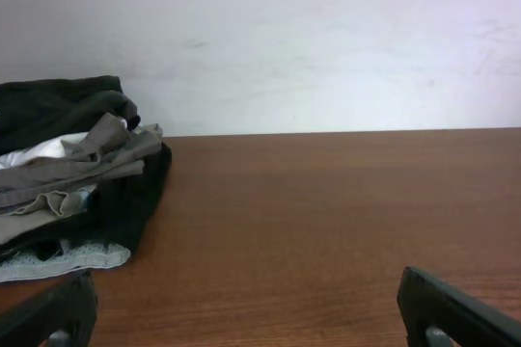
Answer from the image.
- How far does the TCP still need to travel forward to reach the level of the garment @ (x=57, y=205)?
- 197mm
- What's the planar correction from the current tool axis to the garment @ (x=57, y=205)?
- left by 194mm; down by 95mm
